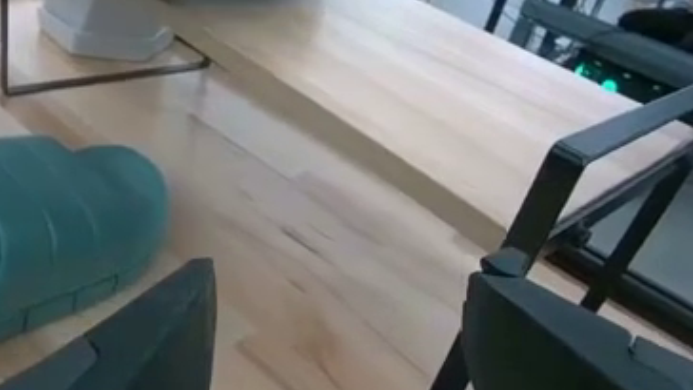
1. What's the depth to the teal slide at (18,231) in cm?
27.2
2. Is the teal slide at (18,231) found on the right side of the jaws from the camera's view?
no
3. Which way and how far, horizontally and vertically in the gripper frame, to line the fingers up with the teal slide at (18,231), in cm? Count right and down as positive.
[-12.7, 6.3]
